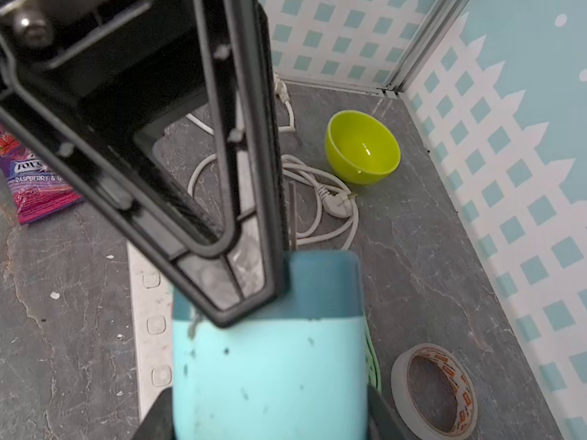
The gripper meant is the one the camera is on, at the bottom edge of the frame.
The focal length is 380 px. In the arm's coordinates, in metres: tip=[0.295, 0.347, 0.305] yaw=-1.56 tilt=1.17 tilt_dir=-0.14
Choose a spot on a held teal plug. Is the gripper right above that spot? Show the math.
Held teal plug: pixel (269, 390)
Where the gripper would land: (273, 419)
Error right in the picture: about -0.007 m
Error up in the picture: about 0.002 m
Picture right, in the arm's axes = (cos(yaw), sin(yaw)) = (cos(-1.56), sin(-1.56)) = (0.011, -1.000)
Picture up, in the arm's axes = (-sin(yaw), cos(yaw)) = (1.000, 0.011)
Move = error right * picture right + error up * picture up = -0.007 * (0.011, -1.000) + 0.002 * (1.000, 0.011) = (0.002, 0.007) m
New position = tip + move = (0.295, 0.347) + (0.002, 0.007) = (0.297, 0.354) m
Length of the move = sqrt(0.002^2 + 0.007^2) = 0.007 m
Lined up (within 0.02 m)? 0.007 < 0.02, so yes
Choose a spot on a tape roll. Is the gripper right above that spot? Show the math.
Tape roll: pixel (435, 395)
Where the gripper would land: (273, 419)
Error right in the picture: about 0.288 m
Error up in the picture: about 0.093 m
Picture right, in the arm's axes = (cos(yaw), sin(yaw)) = (cos(-1.56), sin(-1.56)) = (0.011, -1.000)
Picture up, in the arm's axes = (-sin(yaw), cos(yaw)) = (1.000, 0.011)
Move = error right * picture right + error up * picture up = 0.288 * (0.011, -1.000) + 0.093 * (1.000, 0.011) = (0.096, -0.287) m
New position = tip + move = (0.295, 0.347) + (0.096, -0.287) = (0.391, 0.060) m
Length of the move = sqrt(0.096^2 + (-0.287)^2) = 0.303 m
Lined up (within 0.02 m)? 0.303 >= 0.02, so no
